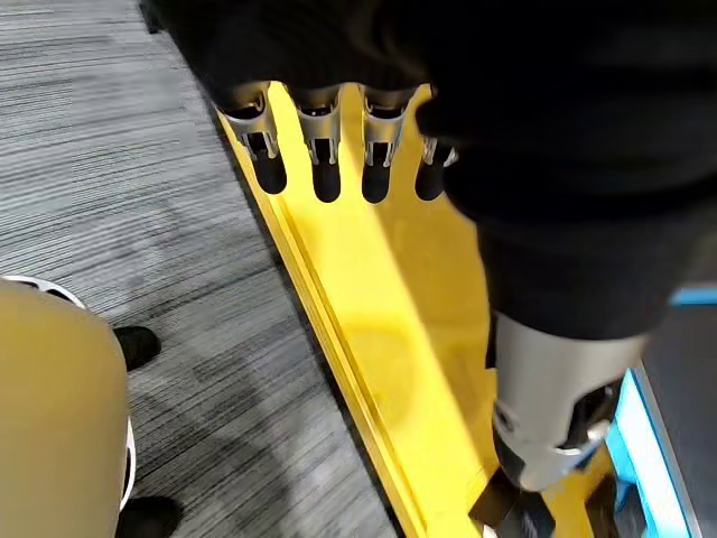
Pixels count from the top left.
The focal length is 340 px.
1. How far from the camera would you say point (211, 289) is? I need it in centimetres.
55.8 cm.
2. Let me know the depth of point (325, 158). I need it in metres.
0.150 m.
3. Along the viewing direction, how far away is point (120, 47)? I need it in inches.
22.1 in.
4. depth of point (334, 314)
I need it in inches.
17.2 in.
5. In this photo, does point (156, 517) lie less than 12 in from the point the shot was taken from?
Nope.
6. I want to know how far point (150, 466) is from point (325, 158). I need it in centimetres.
54.4 cm.
